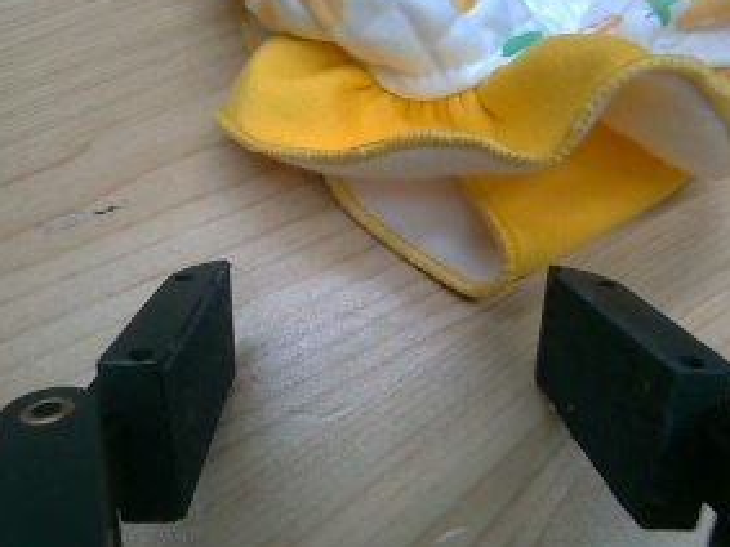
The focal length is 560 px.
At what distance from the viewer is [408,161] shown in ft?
0.349

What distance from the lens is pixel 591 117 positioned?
88mm

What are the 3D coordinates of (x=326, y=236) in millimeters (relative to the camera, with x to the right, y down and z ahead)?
(-9, -8, 122)

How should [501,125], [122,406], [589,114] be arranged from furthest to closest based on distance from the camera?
[501,125] > [589,114] > [122,406]

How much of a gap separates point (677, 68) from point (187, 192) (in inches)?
3.80

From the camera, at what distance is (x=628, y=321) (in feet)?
0.246

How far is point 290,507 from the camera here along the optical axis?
94 millimetres

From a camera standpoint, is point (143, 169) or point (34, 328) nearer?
point (34, 328)

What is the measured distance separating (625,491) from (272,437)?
56 millimetres

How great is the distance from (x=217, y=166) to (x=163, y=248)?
0.081 ft

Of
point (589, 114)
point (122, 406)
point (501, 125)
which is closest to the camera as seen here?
point (122, 406)

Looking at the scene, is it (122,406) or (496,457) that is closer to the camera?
(122,406)

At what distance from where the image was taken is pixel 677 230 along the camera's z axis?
128 mm

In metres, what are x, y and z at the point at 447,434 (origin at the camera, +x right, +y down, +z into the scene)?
(0.015, 0.029, 0.102)

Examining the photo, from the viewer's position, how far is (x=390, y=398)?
0.343 feet

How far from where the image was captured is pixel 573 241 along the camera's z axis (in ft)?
0.379

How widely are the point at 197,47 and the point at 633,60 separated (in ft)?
0.366

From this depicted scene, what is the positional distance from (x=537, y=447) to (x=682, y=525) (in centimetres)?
3.3

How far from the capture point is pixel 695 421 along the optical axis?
6.6 centimetres

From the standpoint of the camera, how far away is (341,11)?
0.113 metres

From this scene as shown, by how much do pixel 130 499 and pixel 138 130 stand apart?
0.096 metres

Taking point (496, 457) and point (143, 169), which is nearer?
point (496, 457)

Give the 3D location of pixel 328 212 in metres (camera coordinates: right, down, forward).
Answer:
(-0.008, -0.014, 0.125)
